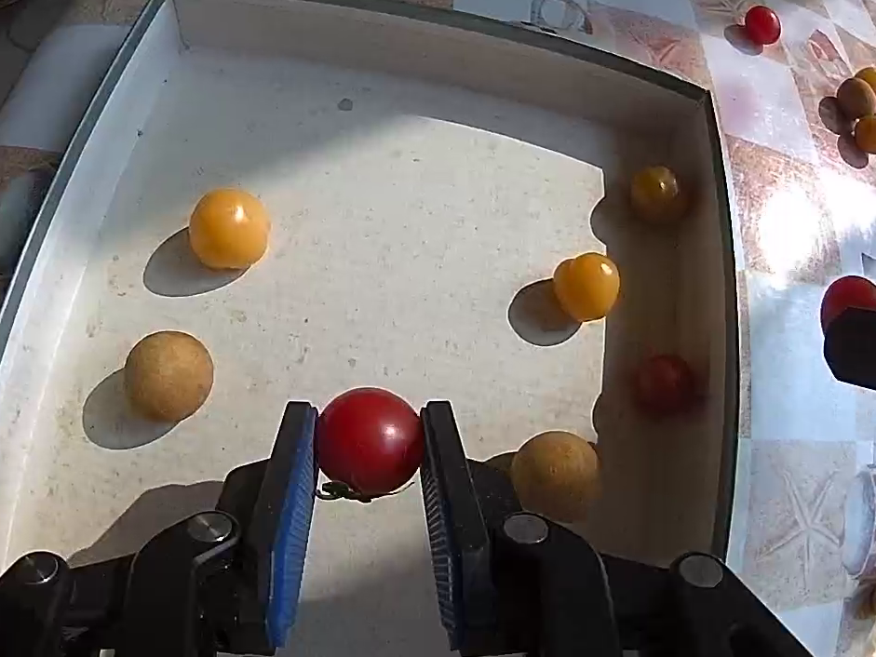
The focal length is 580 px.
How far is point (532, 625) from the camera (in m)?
0.065
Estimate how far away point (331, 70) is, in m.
0.211
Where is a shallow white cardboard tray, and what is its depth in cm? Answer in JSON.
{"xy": [141, 157], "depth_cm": 19.5}
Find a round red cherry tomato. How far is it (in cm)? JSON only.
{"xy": [370, 441], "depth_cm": 11.0}
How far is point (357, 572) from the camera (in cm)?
14.7
